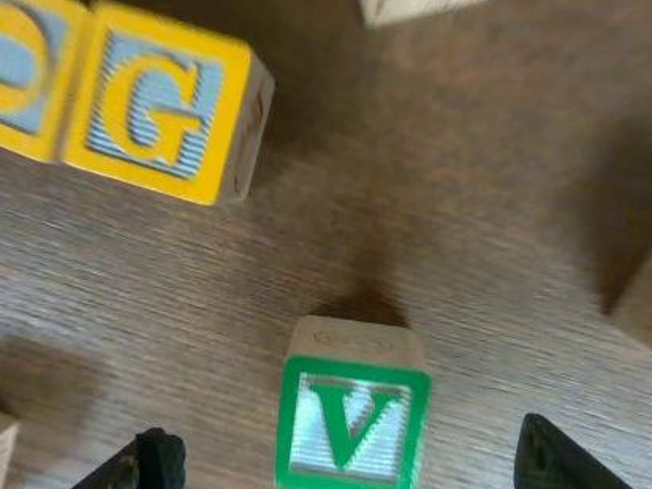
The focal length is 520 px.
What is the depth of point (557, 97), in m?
0.130
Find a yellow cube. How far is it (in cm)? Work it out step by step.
Position in the image: (174, 94)
Edge pixels: (146, 186), (191, 26)
Apparent size = √((191 − 146)² + (186 − 26)²) = 166 px
Actual size ≈ 3.2 cm
Depth = focal length × actual size / apparent size = 520 × 3.2 / 166 = 10.0 cm
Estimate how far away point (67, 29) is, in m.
0.098
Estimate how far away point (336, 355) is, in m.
0.111
